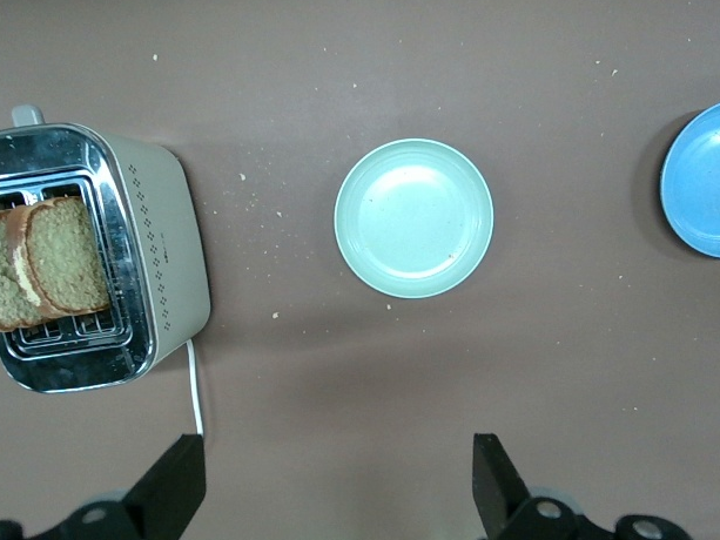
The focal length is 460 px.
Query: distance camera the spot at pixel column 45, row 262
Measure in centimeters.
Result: 38.7 cm
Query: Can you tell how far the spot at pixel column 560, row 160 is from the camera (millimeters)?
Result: 574 mm
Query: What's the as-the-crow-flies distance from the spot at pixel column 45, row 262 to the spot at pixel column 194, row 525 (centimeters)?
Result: 46.7 cm
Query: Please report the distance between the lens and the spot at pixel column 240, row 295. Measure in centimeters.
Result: 60.6 cm
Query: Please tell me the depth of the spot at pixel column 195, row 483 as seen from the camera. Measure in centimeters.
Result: 14.4 cm
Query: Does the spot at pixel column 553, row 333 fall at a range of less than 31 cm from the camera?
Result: nope
